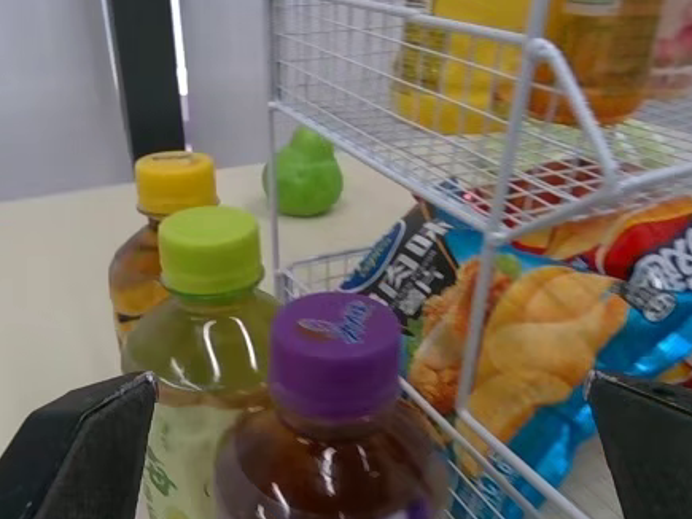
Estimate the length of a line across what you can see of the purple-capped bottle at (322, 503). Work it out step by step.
Real span ≈ 5.7 cm
Opposite edges: (215, 503), (444, 503)
Span in pixels = 444 − 215 = 229 px
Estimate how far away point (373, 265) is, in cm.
33.2
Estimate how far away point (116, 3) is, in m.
0.705
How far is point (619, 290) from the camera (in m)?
0.254
